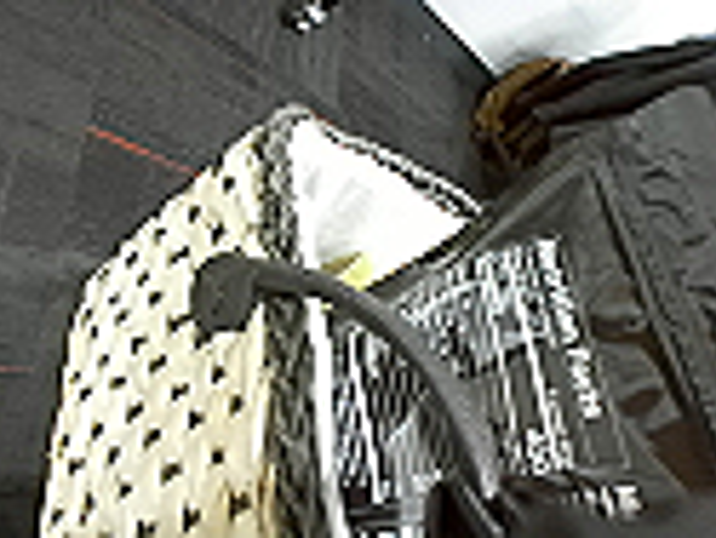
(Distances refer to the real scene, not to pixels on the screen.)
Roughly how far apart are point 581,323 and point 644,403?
0.033 m

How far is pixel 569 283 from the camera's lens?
187mm

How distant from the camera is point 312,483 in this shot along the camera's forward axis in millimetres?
159

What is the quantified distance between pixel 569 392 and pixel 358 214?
0.531 ft

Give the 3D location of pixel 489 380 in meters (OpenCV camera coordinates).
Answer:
(0.048, 0.041, 0.185)

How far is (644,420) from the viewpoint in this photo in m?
0.158

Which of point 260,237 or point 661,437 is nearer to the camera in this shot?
point 661,437

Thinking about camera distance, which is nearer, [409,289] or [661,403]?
[661,403]

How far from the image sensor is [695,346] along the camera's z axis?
15.9cm

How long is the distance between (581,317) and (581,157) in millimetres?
70

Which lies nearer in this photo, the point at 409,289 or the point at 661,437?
the point at 661,437

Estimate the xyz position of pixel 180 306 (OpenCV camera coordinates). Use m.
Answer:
(-0.076, 0.016, 0.223)

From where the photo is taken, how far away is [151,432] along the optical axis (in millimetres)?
208

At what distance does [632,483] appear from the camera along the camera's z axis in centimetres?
15.2

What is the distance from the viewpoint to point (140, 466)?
20.4 cm

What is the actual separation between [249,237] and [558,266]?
0.124 m

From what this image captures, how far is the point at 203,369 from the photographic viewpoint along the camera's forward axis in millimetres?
199

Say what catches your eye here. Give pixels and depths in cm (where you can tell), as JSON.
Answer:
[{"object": "basket", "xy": [174, 414], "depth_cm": 20.2}, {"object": "dark carpet floor", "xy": [2, 174]}]
